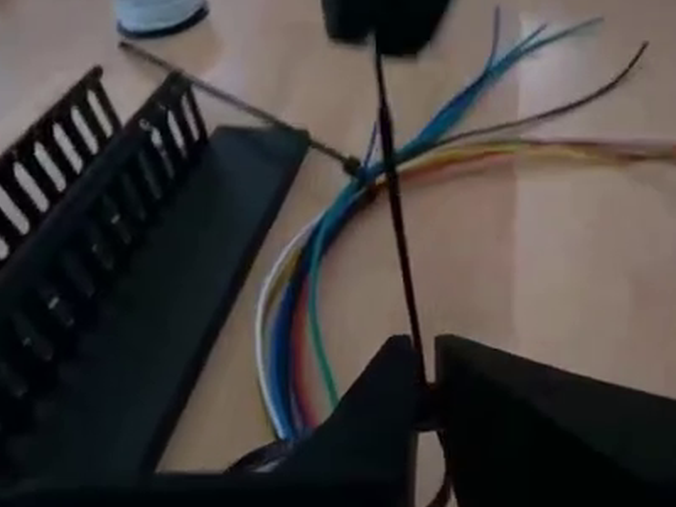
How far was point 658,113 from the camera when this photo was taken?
0.855 feet

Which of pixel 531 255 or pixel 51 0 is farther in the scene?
pixel 51 0

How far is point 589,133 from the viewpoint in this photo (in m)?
0.257

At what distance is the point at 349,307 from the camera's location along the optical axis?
20.7cm

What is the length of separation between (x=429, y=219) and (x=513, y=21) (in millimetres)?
188

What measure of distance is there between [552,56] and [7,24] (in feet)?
1.332

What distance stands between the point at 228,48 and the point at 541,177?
0.230 meters

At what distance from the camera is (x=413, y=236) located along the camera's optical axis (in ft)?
0.745

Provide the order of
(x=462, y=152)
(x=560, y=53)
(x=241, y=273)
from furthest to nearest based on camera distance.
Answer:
1. (x=560, y=53)
2. (x=462, y=152)
3. (x=241, y=273)

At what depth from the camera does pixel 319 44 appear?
35.4cm

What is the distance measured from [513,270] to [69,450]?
167 millimetres

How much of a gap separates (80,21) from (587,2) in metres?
0.367

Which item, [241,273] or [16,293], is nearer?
[16,293]

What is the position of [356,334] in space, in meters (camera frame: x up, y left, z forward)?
(-0.030, -0.007, 0.198)

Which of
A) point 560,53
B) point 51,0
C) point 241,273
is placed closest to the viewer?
point 241,273

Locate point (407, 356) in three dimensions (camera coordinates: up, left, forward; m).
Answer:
(-0.016, -0.011, 0.085)

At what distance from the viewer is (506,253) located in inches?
8.42

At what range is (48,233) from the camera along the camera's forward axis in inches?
7.63

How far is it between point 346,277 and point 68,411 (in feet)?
0.355

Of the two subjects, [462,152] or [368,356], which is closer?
[368,356]

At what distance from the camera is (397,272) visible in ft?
0.706

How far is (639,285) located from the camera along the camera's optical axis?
0.193 m

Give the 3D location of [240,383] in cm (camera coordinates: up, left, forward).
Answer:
(-4.5, 3.4, 19.2)
